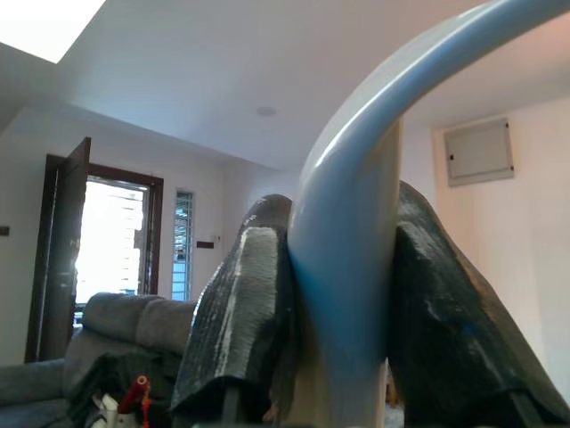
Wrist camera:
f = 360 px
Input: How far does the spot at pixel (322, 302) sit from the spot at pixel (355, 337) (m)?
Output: 0.011
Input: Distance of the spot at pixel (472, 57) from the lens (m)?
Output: 0.066
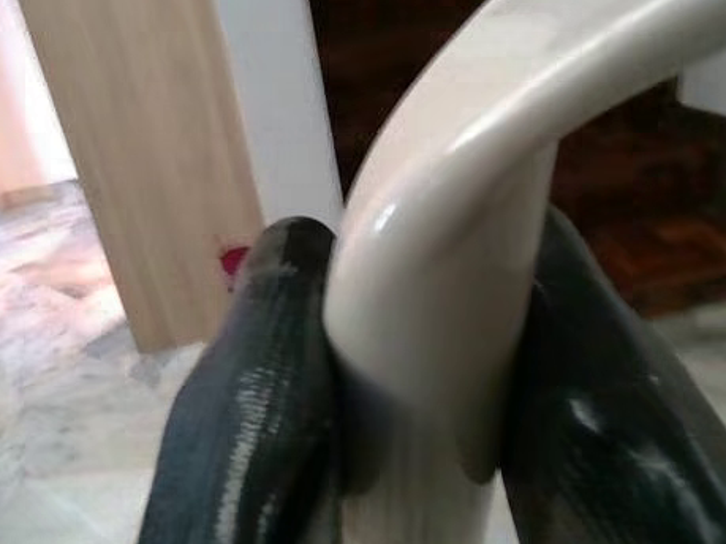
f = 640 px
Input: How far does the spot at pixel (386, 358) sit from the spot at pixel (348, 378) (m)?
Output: 0.005
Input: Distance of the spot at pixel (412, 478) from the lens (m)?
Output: 0.076
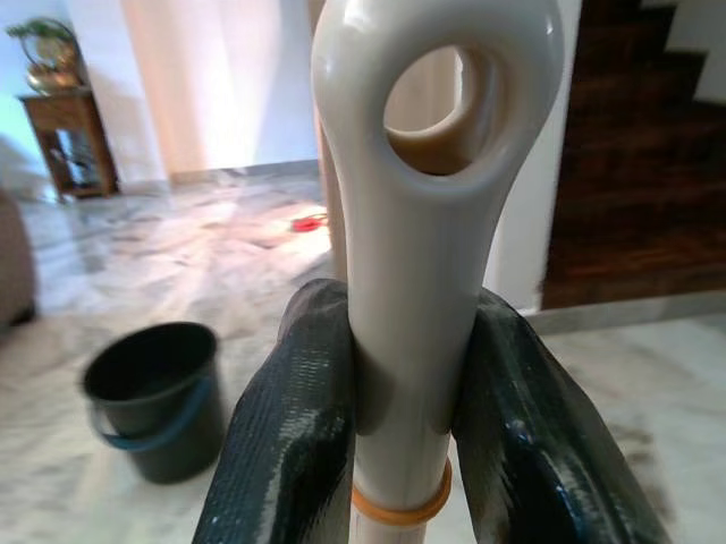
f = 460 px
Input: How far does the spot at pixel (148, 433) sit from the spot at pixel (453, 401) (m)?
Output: 0.933
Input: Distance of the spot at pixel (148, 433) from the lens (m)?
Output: 0.864
